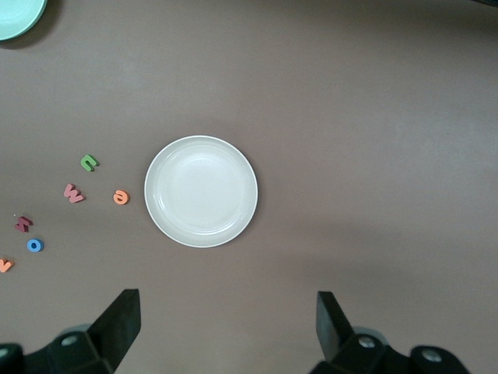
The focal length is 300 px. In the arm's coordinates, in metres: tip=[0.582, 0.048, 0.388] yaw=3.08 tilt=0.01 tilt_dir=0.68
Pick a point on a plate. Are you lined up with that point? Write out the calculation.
Plate: at (201, 185)
Spot straight below the gripper: (245, 195)
Offset right in the picture: about -0.079 m
Offset up in the picture: about 0.018 m
Picture right, in the arm's axes = (cos(yaw), sin(yaw)) = (cos(3.08), sin(3.08)) = (-0.998, 0.062)
Picture up, in the arm's axes = (-sin(yaw), cos(yaw)) = (-0.062, -0.998)
Move = offset right * picture right + offset up * picture up = -0.079 * (-0.998, 0.062) + 0.018 * (-0.062, -0.998) = (0.078, -0.023) m
New position = tip + move = (0.582, 0.048) + (0.078, -0.023) = (0.660, 0.025) m
Length of the move = sqrt(0.078^2 + (-0.023)^2) = 0.081 m
Lined up (within 0.02 m)? 0.081 >= 0.02, so no
